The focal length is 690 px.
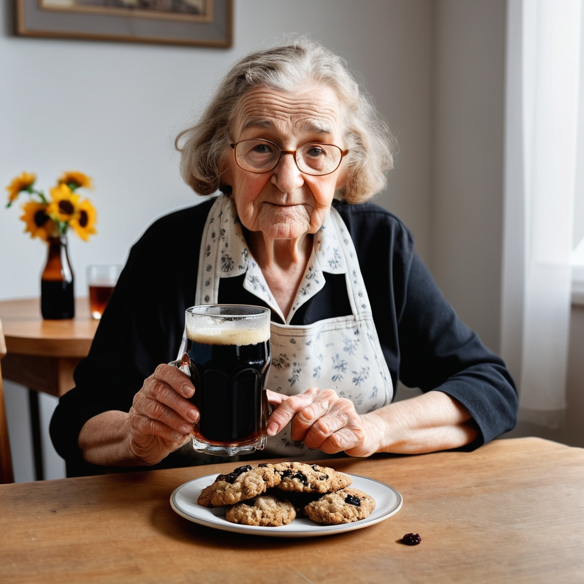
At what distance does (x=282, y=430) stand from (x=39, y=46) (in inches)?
86.1

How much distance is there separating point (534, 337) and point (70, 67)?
213 cm

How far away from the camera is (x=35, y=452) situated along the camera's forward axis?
9.57 feet

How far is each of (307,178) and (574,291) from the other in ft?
4.21

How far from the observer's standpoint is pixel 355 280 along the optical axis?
1.50 meters

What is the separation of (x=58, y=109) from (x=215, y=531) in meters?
2.45

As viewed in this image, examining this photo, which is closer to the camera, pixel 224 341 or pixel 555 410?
pixel 224 341

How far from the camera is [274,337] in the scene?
1.41 meters

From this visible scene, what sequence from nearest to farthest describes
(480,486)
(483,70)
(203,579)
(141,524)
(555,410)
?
(203,579) < (141,524) < (480,486) < (555,410) < (483,70)

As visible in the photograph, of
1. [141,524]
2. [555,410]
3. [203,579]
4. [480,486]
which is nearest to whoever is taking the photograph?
[203,579]

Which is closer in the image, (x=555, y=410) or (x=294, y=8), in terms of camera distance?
(x=555, y=410)

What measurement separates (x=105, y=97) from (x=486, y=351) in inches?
82.4

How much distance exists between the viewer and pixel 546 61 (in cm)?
214

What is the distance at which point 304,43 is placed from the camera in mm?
1485

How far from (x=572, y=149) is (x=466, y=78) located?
96 cm

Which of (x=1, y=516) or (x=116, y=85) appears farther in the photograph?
(x=116, y=85)

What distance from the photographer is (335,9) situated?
3133mm

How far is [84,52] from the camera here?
9.46 ft

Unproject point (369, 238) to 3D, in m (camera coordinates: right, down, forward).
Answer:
(0.18, -0.12, 1.57)

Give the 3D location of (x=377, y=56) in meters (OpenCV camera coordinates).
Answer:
(0.40, -1.10, 3.21)

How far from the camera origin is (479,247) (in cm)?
285

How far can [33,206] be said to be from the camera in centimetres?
231

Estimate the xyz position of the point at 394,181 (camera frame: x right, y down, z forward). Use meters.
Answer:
(0.49, -0.52, 3.26)
